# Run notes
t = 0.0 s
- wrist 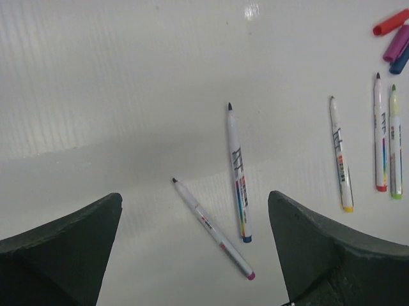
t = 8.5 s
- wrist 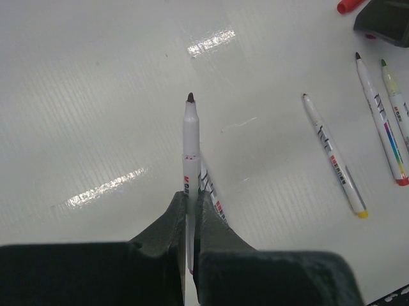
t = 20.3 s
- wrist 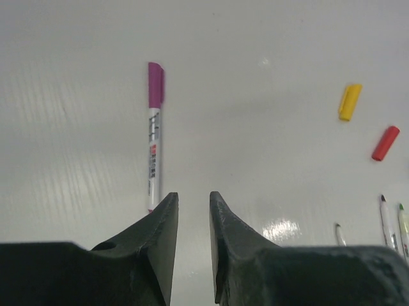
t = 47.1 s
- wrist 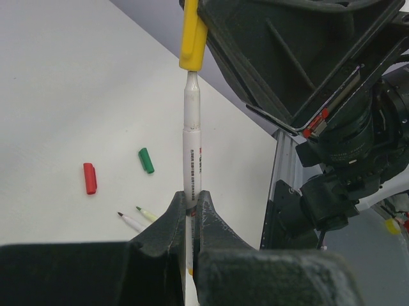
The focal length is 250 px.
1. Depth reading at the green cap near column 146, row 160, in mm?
about 382 mm
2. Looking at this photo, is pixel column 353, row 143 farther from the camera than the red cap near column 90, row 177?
no
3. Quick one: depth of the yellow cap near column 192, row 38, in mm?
about 107 mm
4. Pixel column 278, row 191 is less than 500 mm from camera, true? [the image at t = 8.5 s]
yes
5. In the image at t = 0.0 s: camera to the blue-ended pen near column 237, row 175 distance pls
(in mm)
about 230 mm
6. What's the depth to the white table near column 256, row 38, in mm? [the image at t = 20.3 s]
about 253 mm
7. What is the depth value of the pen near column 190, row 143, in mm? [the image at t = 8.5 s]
about 122 mm
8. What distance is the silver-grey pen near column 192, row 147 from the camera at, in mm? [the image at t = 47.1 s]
about 128 mm
